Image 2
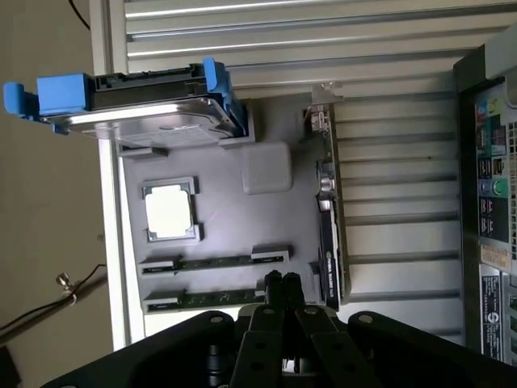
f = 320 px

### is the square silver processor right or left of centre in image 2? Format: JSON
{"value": "left"}

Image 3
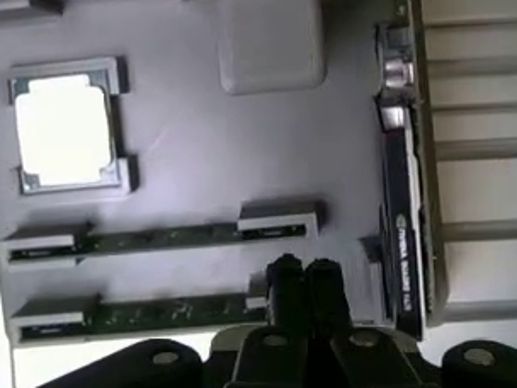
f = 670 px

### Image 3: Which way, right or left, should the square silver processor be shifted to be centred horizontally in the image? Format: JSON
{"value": "right"}

